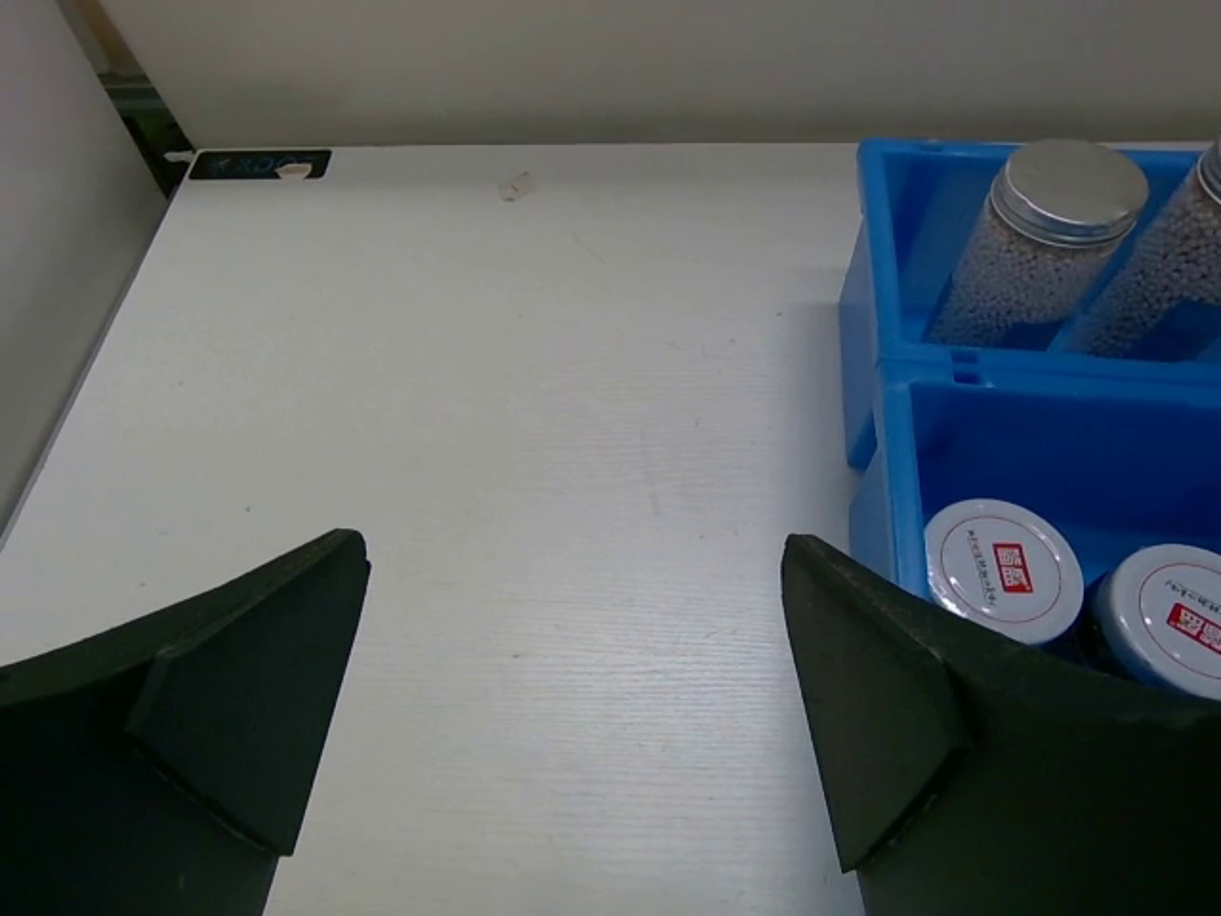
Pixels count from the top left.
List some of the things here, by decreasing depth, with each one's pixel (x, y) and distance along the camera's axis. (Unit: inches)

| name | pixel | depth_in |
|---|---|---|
| blue plastic bin | [922, 201] | 16.4 |
| blue plastic bin | [1118, 468] | 13.8 |
| clear jar with beads | [1164, 302] | 12.8 |
| clear jar with beads | [1057, 210] | 12.2 |
| jar with white lid | [996, 565] | 11.3 |
| jar with white lid | [1157, 617] | 10.8 |

